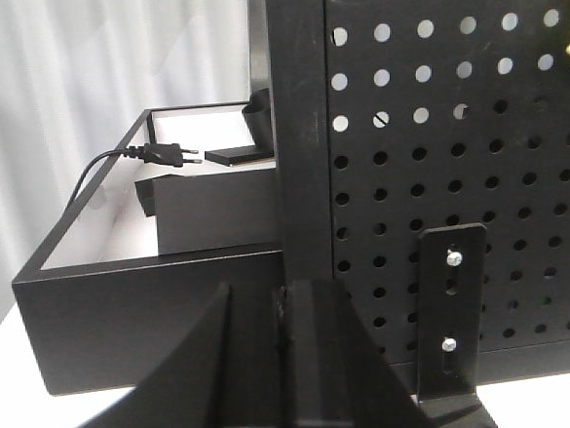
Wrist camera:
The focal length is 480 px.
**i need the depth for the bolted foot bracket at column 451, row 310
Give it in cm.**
23 cm

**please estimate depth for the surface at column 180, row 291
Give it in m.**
0.25 m

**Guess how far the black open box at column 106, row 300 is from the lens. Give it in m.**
0.25 m

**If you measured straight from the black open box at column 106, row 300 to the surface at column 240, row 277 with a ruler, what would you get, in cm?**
7 cm

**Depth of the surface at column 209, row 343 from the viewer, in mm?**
82 mm

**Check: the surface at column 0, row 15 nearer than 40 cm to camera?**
no

